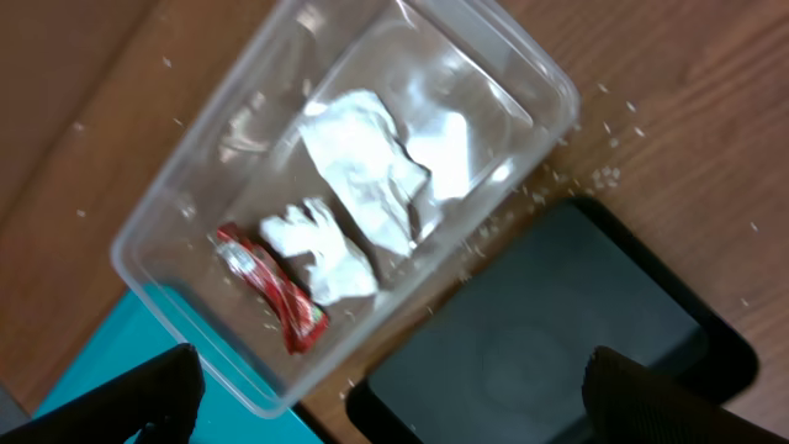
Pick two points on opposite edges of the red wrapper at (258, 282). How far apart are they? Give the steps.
Physical span ≈ 13.9 cm
Opposite edges: (218, 239), (314, 341)
Span in pixels = √((314 - 218)² + (341 - 239)²) = 140 px
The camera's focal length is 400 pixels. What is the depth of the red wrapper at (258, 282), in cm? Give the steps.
Distance from the camera = focal length · physical span / span in pixels = 400 · 13.9 / 140 = 39.7 cm
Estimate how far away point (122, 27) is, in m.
0.391
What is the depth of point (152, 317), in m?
0.428
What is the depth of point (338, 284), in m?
0.346
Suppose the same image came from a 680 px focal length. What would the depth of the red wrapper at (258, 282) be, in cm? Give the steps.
Distance from the camera = focal length · physical span / span in pixels = 680 · 13.9 / 140 = 67.5 cm
